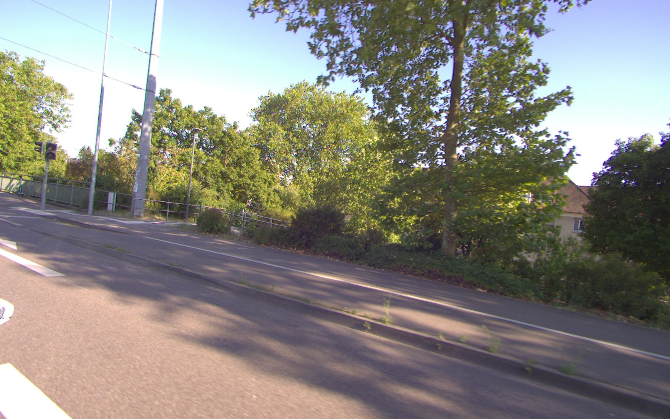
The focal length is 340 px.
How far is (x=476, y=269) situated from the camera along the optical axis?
26.9 feet

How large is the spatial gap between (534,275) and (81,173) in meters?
24.1

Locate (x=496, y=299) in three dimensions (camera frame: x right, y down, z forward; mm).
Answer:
(3220, 1569, 6937)

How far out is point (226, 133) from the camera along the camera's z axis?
27394 mm

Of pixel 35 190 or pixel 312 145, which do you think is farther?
pixel 312 145

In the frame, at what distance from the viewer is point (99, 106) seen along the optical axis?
16328 millimetres

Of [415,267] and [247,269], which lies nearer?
[247,269]

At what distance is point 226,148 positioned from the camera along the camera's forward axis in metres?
28.1

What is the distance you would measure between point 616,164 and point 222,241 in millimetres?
30155

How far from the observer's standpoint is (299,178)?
35593 mm

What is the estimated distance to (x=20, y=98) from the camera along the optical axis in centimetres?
3871

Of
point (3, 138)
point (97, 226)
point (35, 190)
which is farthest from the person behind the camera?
point (3, 138)

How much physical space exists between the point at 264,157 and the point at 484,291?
34.9 metres

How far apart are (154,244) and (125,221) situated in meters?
5.80

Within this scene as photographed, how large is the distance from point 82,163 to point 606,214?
127ft

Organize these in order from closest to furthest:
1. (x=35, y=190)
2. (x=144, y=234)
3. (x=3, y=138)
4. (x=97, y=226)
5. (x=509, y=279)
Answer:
1. (x=509, y=279)
2. (x=144, y=234)
3. (x=97, y=226)
4. (x=35, y=190)
5. (x=3, y=138)

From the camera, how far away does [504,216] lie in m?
8.79

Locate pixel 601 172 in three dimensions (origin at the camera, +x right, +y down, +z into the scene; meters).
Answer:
(21.79, -3.64, 28.28)

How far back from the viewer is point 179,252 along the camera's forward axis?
28.0 feet

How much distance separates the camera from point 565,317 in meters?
6.23

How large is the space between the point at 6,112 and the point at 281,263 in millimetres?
39206

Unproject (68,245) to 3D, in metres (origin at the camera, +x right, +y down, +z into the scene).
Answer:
(-6.76, 0.63, 8.67)

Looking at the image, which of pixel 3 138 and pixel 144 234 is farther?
pixel 3 138
